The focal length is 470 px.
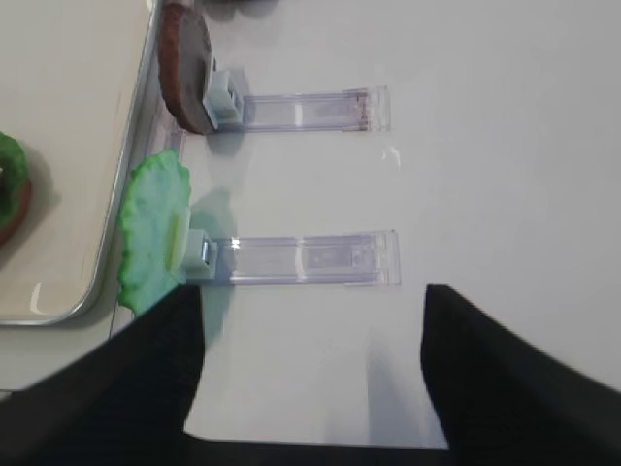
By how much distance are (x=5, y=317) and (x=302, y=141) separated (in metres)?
0.244

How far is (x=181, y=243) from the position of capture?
0.288 metres

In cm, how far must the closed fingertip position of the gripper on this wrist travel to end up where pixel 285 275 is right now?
20.7

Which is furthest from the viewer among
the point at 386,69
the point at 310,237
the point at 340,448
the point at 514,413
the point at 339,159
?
the point at 386,69

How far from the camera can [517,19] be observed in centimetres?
40.4

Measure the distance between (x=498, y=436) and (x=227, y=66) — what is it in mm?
387

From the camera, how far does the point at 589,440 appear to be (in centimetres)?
5.6

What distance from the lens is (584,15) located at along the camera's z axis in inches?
15.72

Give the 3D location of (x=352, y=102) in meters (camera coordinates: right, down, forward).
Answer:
(0.032, -0.093, 0.384)

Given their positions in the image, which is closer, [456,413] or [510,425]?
[510,425]

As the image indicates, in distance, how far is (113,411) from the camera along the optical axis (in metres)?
0.070

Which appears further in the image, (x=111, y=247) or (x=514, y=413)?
(x=111, y=247)

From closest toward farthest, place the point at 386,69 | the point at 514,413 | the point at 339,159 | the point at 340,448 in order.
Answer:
the point at 514,413
the point at 340,448
the point at 339,159
the point at 386,69

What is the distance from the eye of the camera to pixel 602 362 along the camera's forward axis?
0.950 feet

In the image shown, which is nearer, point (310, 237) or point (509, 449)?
point (509, 449)

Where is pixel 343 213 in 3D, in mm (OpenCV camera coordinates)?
(22, -3, 344)

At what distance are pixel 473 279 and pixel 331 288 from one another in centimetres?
9.5

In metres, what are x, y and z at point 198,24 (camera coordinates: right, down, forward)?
(-0.082, -0.138, 0.342)

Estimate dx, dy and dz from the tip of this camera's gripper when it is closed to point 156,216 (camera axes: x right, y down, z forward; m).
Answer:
(-0.087, -0.026, 0.143)

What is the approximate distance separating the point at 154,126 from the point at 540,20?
0.334 meters

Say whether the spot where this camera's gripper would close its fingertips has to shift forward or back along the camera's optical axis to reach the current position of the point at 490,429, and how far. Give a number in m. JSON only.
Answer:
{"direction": "back", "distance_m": 0.041}

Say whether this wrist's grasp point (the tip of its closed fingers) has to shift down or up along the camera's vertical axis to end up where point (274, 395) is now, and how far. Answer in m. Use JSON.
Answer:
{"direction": "down", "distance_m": 0.086}

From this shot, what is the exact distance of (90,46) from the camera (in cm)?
43.3

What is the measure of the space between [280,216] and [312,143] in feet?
0.217

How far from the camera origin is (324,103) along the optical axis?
1.266 feet

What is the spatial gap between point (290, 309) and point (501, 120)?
0.214 m

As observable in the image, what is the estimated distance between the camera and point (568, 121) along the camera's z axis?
35.9 centimetres
